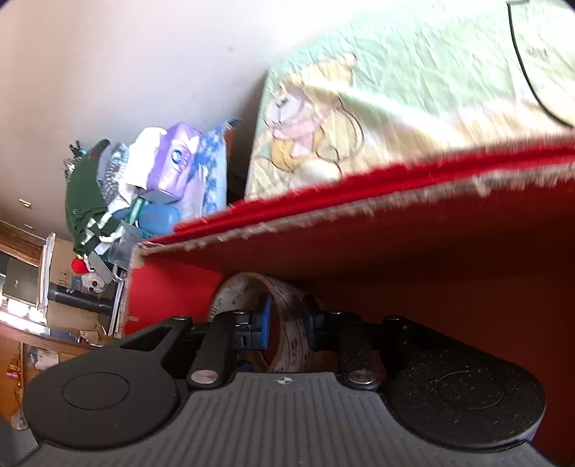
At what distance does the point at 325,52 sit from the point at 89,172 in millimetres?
519

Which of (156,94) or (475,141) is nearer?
(475,141)

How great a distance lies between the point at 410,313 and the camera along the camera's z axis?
0.543ft

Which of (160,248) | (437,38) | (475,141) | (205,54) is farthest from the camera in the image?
(205,54)

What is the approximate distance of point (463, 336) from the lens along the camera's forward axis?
0.136 m

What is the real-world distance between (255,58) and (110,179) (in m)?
0.387

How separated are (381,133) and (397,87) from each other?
2.57 inches

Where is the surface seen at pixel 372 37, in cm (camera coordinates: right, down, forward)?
(12.0, -27.2, 28.6)

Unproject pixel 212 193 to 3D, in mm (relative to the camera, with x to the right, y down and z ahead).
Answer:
(-117, -64, 416)

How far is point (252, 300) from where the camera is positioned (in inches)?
7.95

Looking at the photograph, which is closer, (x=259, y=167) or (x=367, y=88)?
(x=367, y=88)

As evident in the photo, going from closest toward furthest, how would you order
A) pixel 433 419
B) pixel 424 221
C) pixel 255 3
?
1. pixel 433 419
2. pixel 424 221
3. pixel 255 3

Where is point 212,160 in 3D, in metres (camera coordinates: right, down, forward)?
(-0.129, -0.129, 0.451)

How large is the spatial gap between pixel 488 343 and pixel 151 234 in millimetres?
535

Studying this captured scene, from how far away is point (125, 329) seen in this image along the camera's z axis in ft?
0.490

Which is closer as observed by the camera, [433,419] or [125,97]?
[433,419]

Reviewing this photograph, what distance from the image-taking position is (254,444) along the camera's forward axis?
1.44 inches

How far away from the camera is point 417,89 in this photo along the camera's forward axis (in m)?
0.219

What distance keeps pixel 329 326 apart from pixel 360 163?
0.590ft

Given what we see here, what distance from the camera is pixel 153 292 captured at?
171mm

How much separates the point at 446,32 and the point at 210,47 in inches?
15.64

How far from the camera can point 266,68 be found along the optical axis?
1.462ft

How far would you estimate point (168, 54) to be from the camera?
0.402 m
